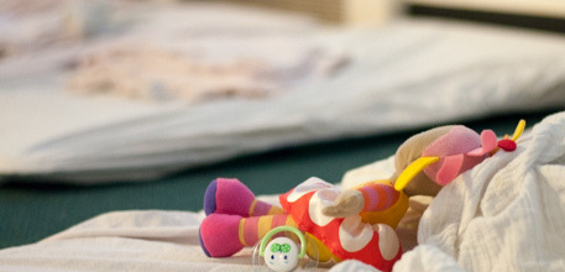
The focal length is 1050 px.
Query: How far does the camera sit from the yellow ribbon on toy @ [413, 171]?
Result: 0.727 m.
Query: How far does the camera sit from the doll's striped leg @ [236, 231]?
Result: 0.766 m.
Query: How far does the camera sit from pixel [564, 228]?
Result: 0.695 m.
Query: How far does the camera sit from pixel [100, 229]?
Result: 0.836 m.
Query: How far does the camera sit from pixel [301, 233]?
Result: 0.731 m.
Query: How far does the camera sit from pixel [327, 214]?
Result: 0.717 m.
